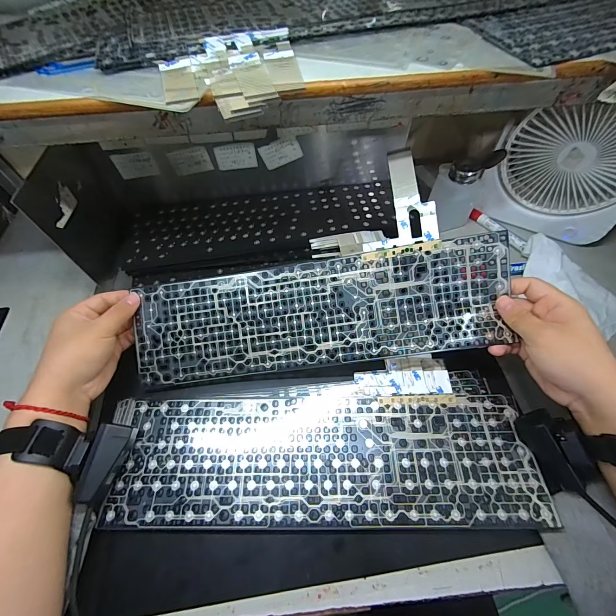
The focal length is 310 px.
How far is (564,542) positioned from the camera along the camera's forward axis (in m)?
0.277

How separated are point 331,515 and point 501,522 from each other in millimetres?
155

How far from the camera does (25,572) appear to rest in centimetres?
24.4

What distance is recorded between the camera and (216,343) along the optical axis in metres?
0.367

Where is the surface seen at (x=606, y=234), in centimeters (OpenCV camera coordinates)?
(43.7, -10.7, 45.0)

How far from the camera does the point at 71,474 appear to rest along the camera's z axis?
0.942 feet

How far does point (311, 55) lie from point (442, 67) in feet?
0.381

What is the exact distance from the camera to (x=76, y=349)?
31.0 cm

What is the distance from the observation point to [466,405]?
1.114 feet

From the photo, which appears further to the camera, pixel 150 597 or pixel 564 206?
pixel 564 206

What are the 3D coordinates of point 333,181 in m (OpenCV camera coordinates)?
(0.045, -0.223, 0.541)

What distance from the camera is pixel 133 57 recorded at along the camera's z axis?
10.92 inches

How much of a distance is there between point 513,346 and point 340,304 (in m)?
0.192

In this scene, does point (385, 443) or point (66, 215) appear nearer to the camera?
point (385, 443)

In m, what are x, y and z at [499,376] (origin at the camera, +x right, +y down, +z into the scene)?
(0.229, 0.082, 0.368)

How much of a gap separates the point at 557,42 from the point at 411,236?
20.7cm

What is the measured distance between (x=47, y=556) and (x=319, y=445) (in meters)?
0.249

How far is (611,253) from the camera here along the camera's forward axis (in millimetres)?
471

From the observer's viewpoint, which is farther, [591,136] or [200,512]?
[591,136]

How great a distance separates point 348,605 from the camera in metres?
0.266

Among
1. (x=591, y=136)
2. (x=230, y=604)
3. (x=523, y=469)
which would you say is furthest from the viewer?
(x=591, y=136)

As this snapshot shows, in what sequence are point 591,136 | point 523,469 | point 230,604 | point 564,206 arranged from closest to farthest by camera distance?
point 230,604 → point 523,469 → point 591,136 → point 564,206

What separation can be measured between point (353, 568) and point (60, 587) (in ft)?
0.824
